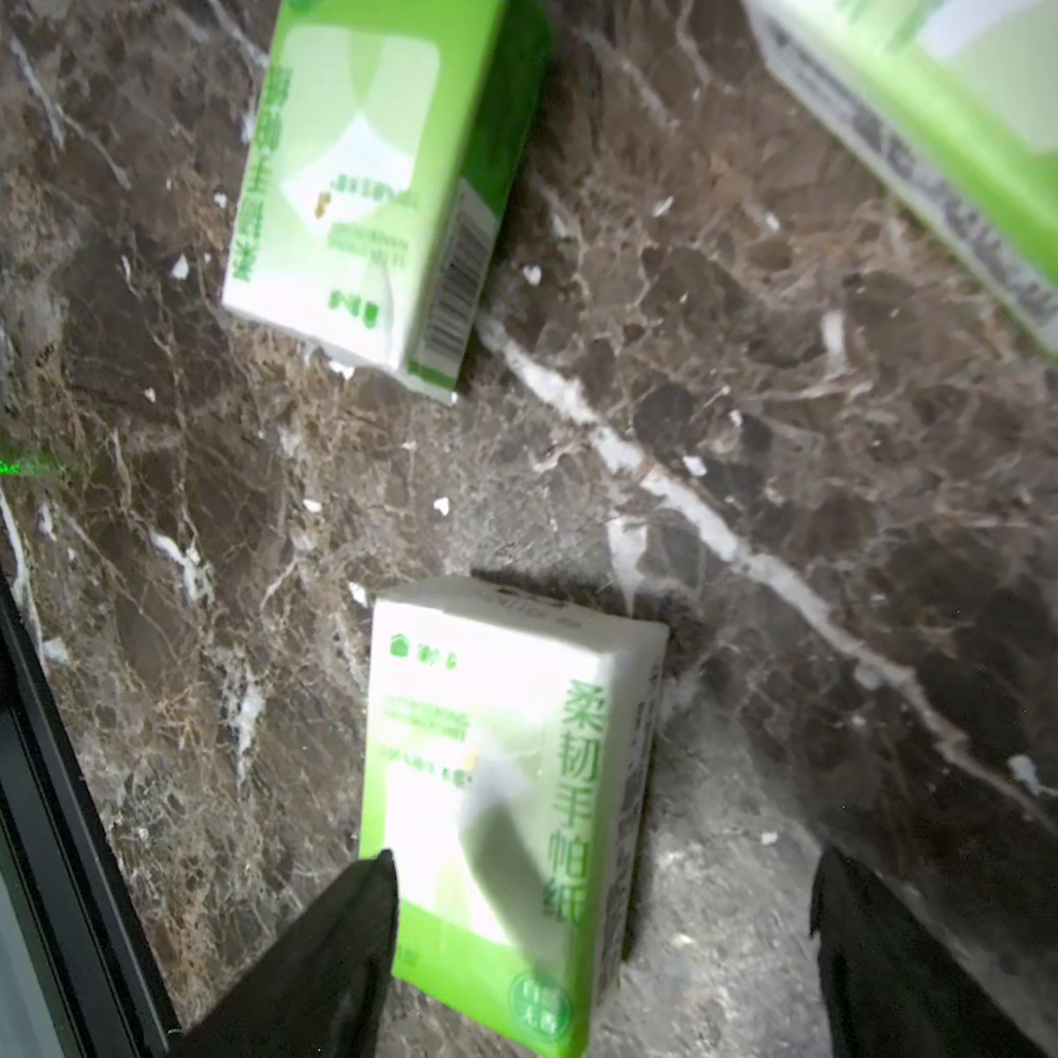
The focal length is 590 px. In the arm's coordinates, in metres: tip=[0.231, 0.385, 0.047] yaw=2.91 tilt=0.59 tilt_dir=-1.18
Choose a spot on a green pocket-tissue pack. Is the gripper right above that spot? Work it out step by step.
Green pocket-tissue pack: at (500, 780)
Spot straight below the gripper: (626, 846)
Error right in the picture ≈ -0.022 m
Error up in the picture ≈ 0.011 m
Picture right, in the arm's axes = (cos(yaw), sin(yaw)) = (cos(2.91), sin(2.91)) = (-0.973, 0.230)
Picture up, in the arm's axes = (-sin(yaw), cos(yaw)) = (-0.230, -0.973)
Move = error right · picture right + error up · picture up = -0.022 · (-0.973, 0.230) + 0.011 · (-0.230, -0.973) = (0.019, -0.016) m
Goal = tip + move = (0.231, 0.385) + (0.019, -0.016) = (0.250, 0.369) m
Distance to move = √(0.019² + (-0.016)²) = 0.025 m
Lined up (within 0.02 m)? 0.025 ≥ 0.02, so no
